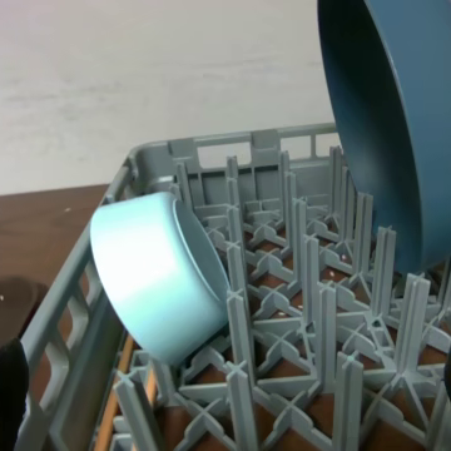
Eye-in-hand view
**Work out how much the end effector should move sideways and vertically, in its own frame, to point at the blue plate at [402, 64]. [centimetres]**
6.8 centimetres to the right and 6.1 centimetres up

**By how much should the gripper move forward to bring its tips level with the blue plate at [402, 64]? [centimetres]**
around 11.0 centimetres

